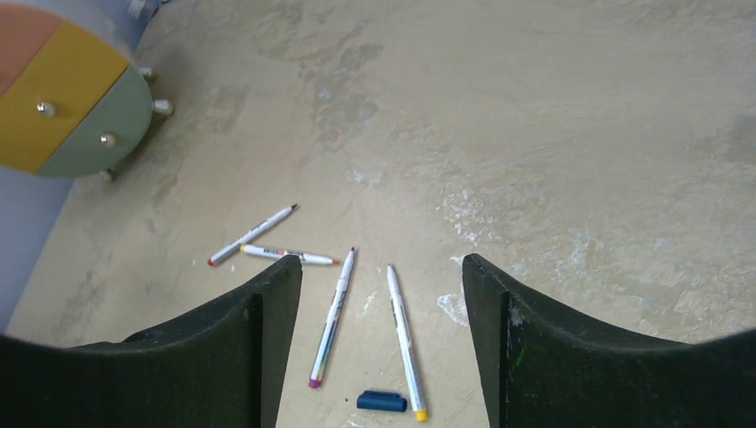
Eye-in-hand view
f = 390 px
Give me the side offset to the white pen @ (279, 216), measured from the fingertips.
Left 4.6in
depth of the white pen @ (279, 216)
17.0in
